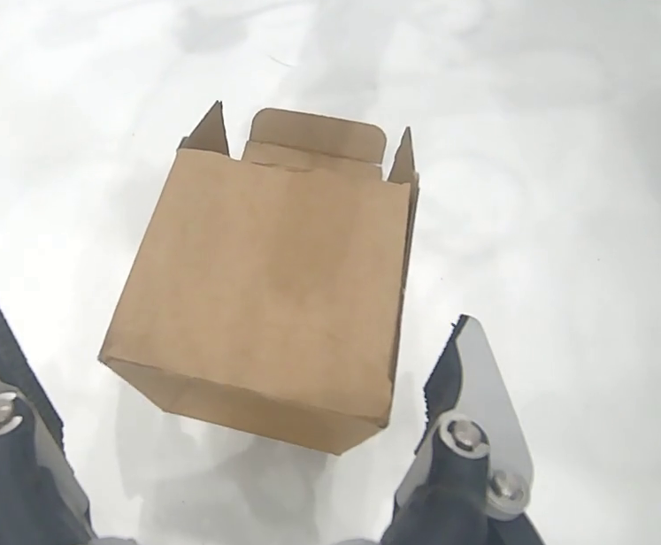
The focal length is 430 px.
Prompt: Tell me the distance from the camera to pixel (535, 177).
Response: Around 11 inches

Prompt: Please report the distance between the lens and pixel (352, 278).
Response: Around 5 inches

Prompt: In the actual world, pixel (535, 177) is how far from pixel (380, 153)?
Response: Around 4 inches

Prompt: Would pixel (373, 395) be more than 11 inches from the camera in this shot?
Response: Nope

Prompt: how far between pixel (352, 278) and pixel (221, 375)
Response: Around 2 inches

Prompt: What's the distance to pixel (563, 234) from the camera position?
Response: Around 10 inches

Prompt: How far is pixel (187, 440) from me, looking through this camera?
Response: Around 7 inches

Prompt: which of pixel (221, 375) and pixel (380, 153) does the camera see from farther away
Response: Pixel (380, 153)

